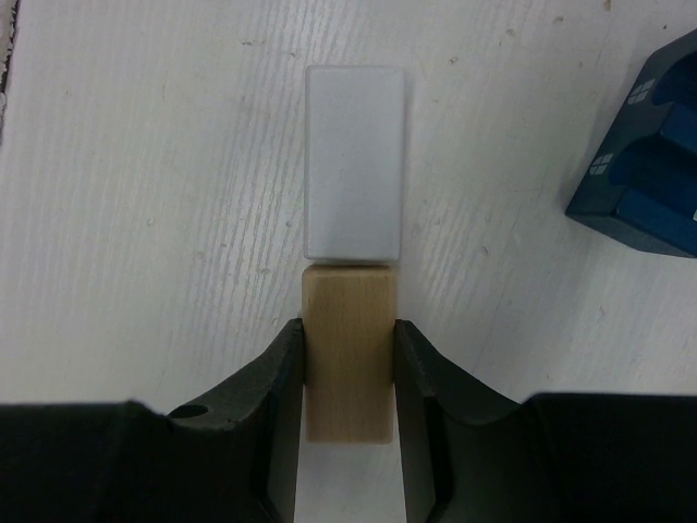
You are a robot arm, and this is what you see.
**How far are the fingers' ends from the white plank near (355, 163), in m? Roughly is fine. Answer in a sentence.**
The Euclidean distance from the gripper fingertips to the white plank near (355, 163) is 0.05 m.

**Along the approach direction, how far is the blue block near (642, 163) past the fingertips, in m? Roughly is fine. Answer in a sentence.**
Along the gripper's pointing direction, the blue block near (642, 163) lies ahead of the fingertips by 0.02 m.

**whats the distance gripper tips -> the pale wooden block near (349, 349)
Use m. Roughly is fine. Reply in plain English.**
Distance from the fingertips to the pale wooden block near (349, 349): 0.02 m.

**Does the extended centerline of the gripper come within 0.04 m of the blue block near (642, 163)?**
No.

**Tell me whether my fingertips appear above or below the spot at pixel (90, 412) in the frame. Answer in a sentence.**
In the frame, the fingertips are above the spot at pixel (90, 412).

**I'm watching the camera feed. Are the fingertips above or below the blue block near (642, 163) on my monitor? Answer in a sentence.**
In the 2D image, the fingertips are below the blue block near (642, 163).

